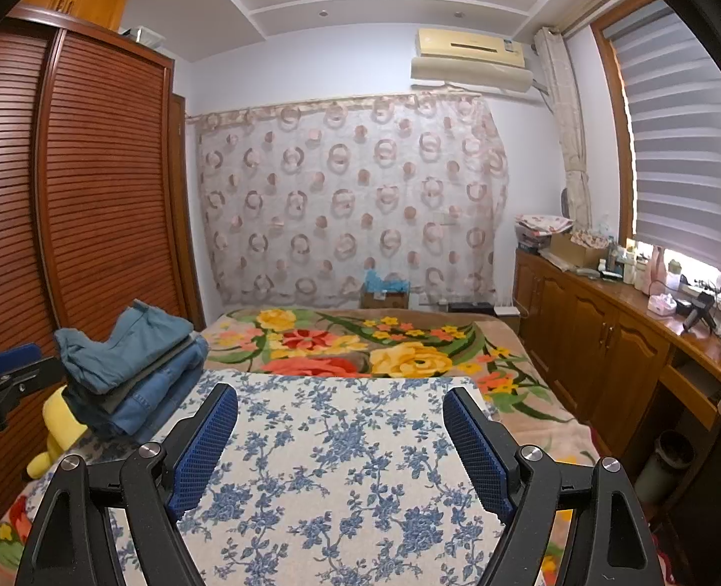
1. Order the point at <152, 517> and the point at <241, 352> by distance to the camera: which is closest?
the point at <152, 517>
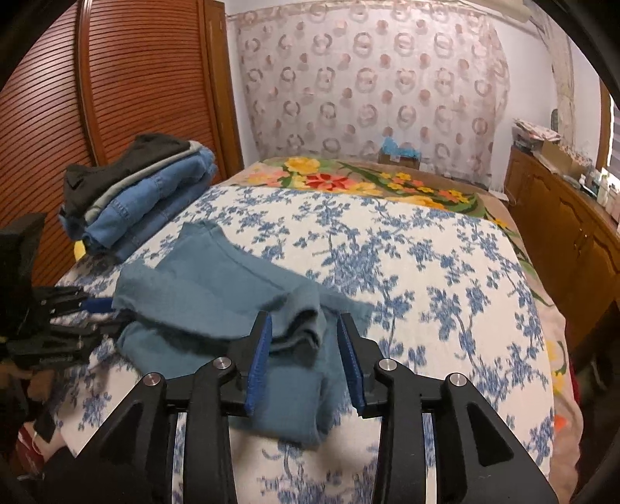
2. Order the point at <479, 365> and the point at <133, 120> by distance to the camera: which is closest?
the point at <479, 365>
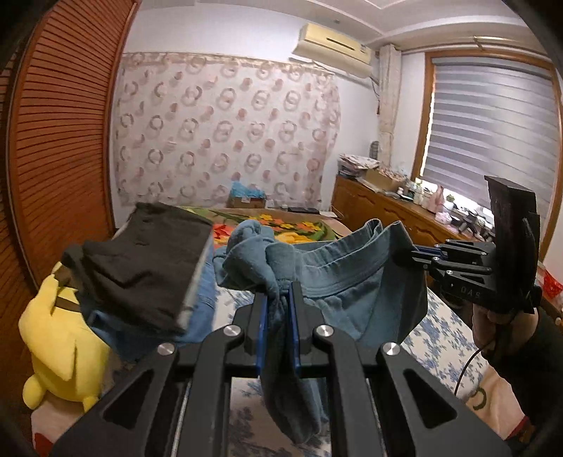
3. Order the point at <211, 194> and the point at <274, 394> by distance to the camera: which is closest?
the point at <274, 394>
